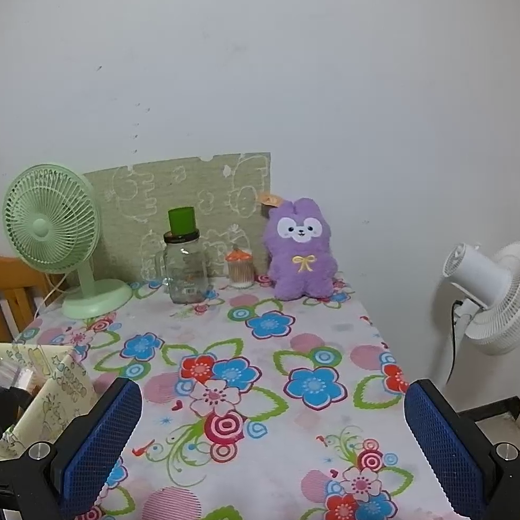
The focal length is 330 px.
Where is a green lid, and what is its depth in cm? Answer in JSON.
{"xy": [182, 219], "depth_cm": 58.3}
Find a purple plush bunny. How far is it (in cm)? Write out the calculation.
Pixel: (296, 236)
Edges: (270, 254), (329, 245)
Apparent span = sqrt((329 - 270)^2 + (254 - 245)^2) = 60 px
Real span: about 11.9 cm
Distance from the camera = focal length * real span / apparent span = 330 * 11.9 / 60 = 65.5 cm
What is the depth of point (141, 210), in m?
0.699
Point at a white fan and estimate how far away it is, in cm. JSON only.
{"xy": [507, 288], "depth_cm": 59.6}
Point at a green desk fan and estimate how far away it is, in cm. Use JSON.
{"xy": [50, 210], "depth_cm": 45.8}
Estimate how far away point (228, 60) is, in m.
0.571
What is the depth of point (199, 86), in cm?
59.2
